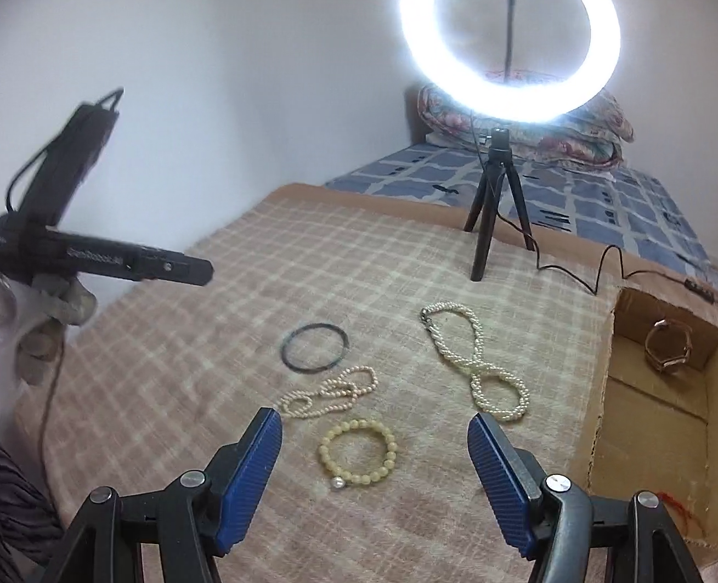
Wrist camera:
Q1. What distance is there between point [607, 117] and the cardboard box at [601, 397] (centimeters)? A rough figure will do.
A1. about 99 centimeters

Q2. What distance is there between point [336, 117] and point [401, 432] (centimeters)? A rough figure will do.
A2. about 82 centimeters

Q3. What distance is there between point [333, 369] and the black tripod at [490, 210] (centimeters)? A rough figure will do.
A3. about 28 centimeters

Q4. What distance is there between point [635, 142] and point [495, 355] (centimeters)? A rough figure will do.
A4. about 149 centimeters

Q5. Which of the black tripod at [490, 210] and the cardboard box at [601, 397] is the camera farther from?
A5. the black tripod

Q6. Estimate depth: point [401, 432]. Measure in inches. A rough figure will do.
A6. about 10 inches

